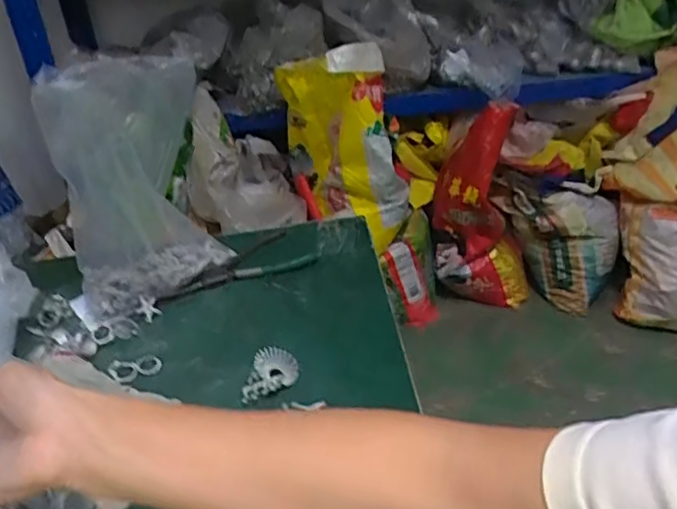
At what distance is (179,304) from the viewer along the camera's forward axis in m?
0.671

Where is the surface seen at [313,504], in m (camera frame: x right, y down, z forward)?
(-0.014, 0.134, 0.326)

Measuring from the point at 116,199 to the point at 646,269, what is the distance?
1488mm

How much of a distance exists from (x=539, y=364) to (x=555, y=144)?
671 millimetres

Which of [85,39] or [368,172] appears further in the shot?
[85,39]

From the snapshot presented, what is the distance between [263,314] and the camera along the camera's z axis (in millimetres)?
642

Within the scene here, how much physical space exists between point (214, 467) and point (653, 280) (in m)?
1.600

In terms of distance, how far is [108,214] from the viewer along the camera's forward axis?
0.629 meters

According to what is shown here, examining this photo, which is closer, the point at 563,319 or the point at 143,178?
the point at 143,178

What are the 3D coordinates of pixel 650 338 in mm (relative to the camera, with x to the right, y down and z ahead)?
(822, 220, 1603)

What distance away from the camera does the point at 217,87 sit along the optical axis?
178.7 centimetres

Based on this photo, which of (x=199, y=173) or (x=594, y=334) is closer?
(x=199, y=173)

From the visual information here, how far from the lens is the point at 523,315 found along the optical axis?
5.925 ft

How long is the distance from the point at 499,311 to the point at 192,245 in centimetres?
131.4

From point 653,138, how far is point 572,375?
2.198 feet

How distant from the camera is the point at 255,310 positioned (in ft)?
2.126

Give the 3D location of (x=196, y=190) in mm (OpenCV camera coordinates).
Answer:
(-363, -162, 1555)

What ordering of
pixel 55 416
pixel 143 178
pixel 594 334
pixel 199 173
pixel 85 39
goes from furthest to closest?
1. pixel 85 39
2. pixel 594 334
3. pixel 199 173
4. pixel 143 178
5. pixel 55 416

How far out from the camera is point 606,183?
5.596ft

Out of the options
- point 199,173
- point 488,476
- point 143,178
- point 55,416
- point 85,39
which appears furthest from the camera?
point 85,39

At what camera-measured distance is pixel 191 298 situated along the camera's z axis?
67.7 centimetres

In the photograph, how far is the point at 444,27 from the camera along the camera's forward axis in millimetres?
1822
